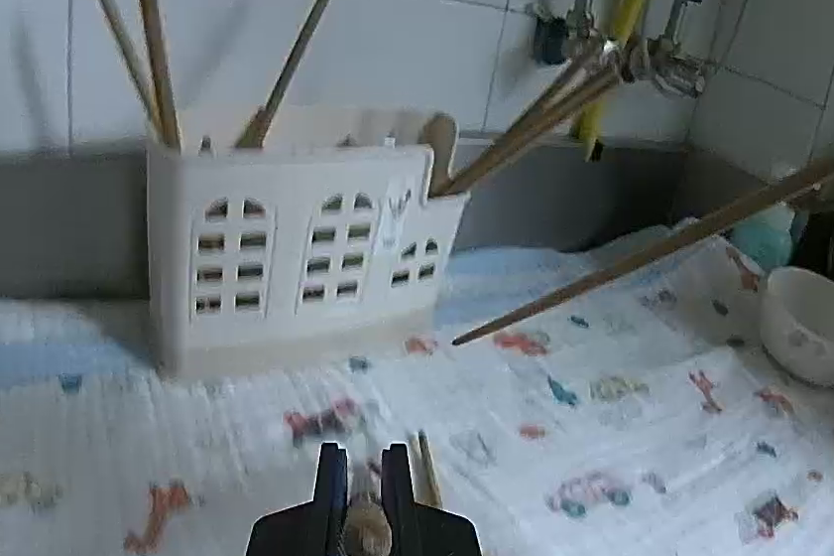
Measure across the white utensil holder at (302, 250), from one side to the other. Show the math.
Physical size ≈ 15.4 cm
Edges: (304, 107), (309, 361)
Size in pixels = √((309 − 304)² + (361 − 107)²) = 254 px
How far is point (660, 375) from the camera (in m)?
0.417
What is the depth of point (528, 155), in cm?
50.6
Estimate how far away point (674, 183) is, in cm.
63.3
